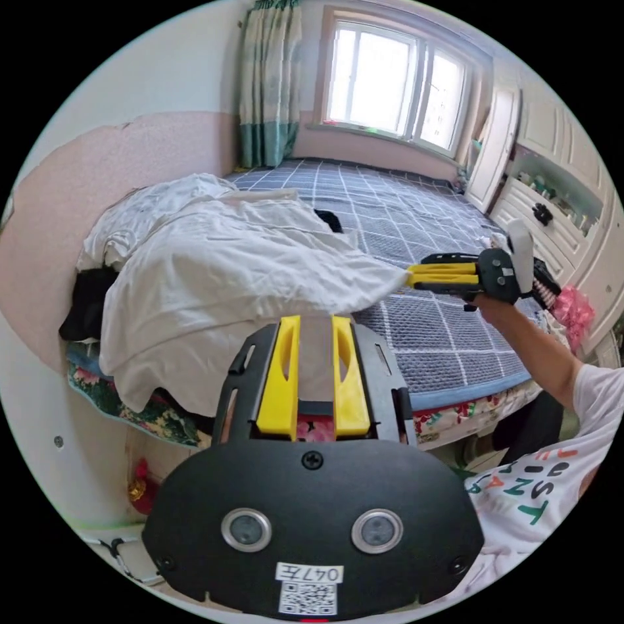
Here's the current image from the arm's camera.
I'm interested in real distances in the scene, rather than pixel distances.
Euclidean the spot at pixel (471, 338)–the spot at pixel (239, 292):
603 mm.
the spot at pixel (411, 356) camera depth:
380 mm.
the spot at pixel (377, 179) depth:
1371 mm.
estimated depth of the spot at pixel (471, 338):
420 mm.
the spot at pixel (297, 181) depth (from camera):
1116 mm.
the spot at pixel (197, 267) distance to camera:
214 mm.
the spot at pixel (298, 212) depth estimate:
412 mm.
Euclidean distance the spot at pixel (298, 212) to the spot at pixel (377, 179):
1485 mm.
